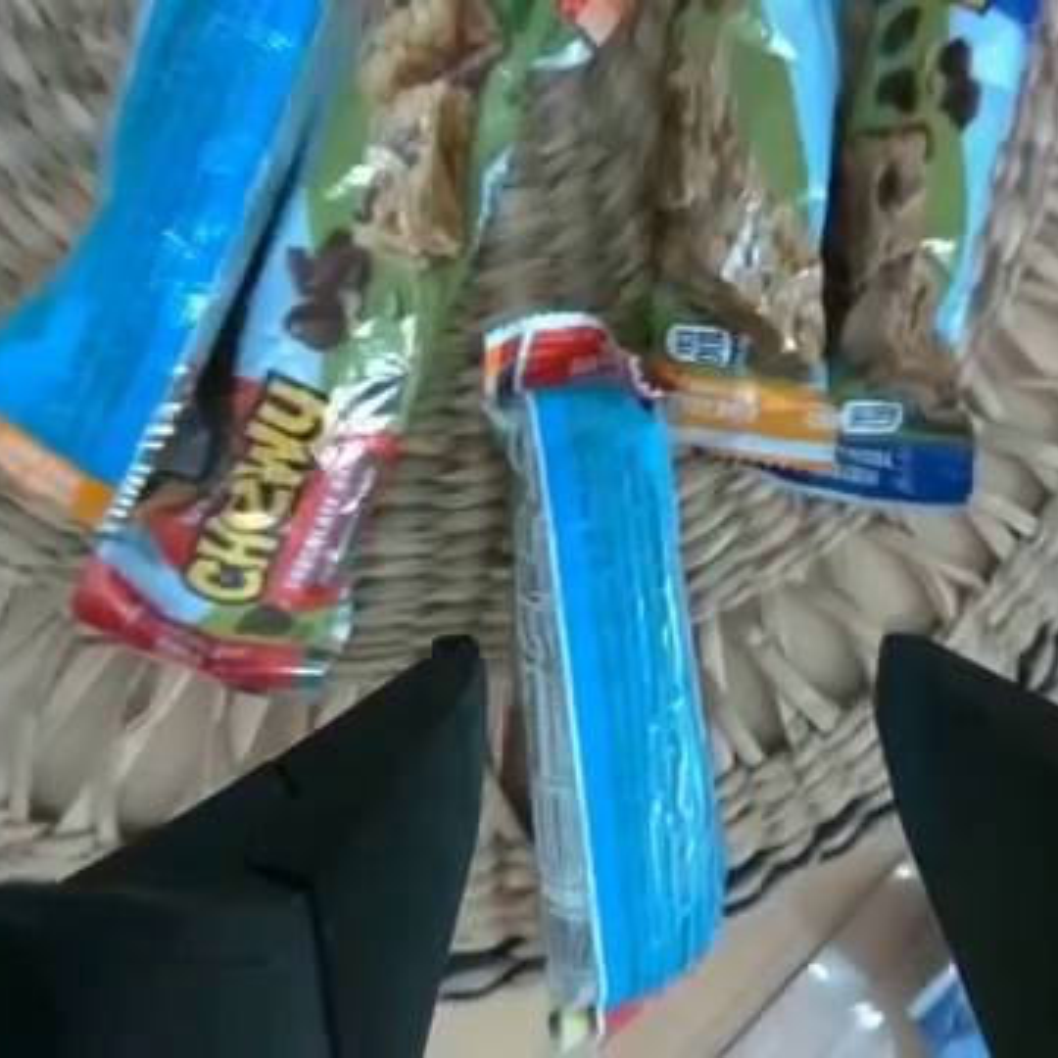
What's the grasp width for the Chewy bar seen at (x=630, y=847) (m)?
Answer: Approximately 0.029 meters
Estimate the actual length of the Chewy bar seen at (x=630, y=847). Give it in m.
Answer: Approximately 0.119 meters
